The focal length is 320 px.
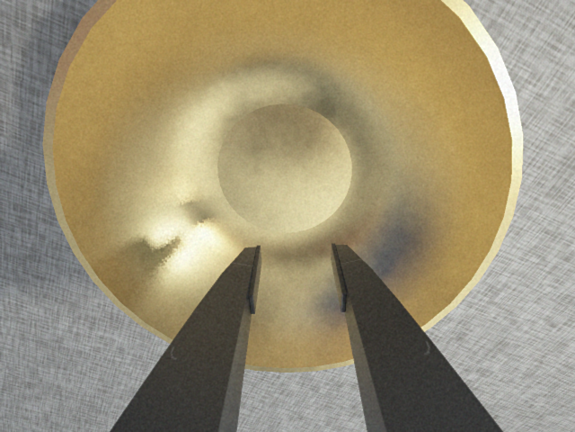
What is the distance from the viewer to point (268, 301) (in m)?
0.163

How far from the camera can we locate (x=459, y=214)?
125 millimetres

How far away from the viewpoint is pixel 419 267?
14.1 centimetres

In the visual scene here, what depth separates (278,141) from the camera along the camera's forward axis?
145 mm

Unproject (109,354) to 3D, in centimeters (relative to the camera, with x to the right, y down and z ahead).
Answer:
(-12.1, 9.3, 21.7)

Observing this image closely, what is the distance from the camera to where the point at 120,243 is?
0.134m

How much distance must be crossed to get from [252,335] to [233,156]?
86mm

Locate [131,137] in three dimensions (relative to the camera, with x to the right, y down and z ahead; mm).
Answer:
(-61, -31, 126)

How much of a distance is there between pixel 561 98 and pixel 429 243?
0.084 metres

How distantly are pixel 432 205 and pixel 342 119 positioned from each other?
0.053 meters

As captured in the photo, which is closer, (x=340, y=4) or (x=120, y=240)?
(x=340, y=4)

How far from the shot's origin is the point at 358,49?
0.115 m

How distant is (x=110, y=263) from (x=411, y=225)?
0.129 meters

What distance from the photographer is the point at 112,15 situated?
0.286 feet

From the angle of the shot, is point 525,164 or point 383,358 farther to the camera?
point 525,164

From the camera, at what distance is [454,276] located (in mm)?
126

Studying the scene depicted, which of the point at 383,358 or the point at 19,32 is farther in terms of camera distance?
the point at 19,32
